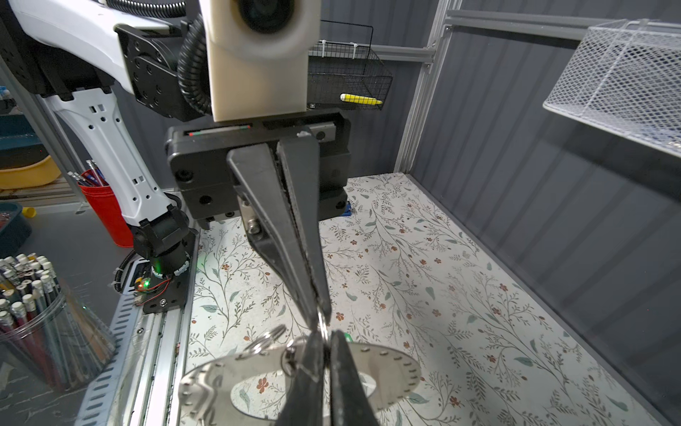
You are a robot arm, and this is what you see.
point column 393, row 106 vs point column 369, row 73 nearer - Point column 369, row 73
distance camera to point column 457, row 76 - 0.70 metres
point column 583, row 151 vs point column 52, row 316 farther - Point column 583, row 151
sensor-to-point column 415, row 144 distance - 0.90 metres
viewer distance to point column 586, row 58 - 0.35 metres
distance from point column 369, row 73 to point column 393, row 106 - 0.16 metres
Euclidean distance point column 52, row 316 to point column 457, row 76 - 0.96 metres
